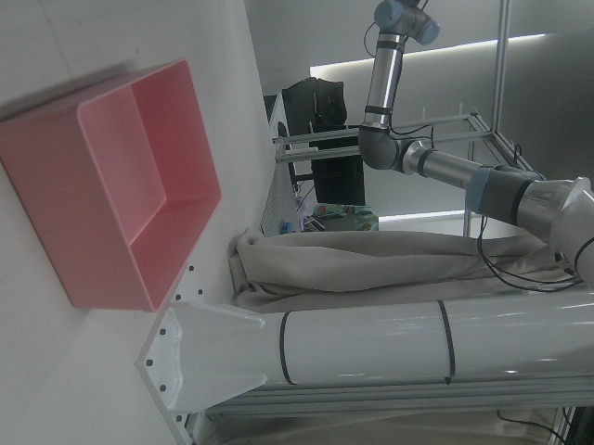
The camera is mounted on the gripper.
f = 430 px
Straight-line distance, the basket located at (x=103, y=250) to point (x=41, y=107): 16cm.
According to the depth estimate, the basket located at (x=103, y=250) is 45cm from the camera.
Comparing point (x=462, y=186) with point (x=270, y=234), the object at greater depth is point (x=270, y=234).
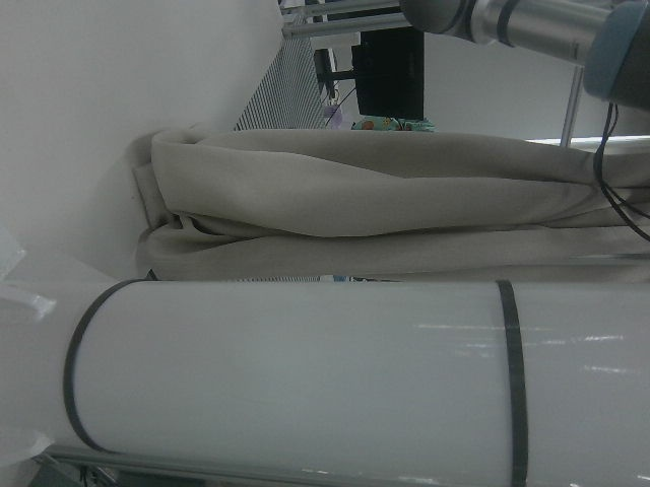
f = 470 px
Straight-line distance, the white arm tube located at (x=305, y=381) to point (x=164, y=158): 47cm.
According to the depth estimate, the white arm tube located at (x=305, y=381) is 26cm from the camera.
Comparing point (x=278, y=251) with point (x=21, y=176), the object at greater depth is point (x=278, y=251).
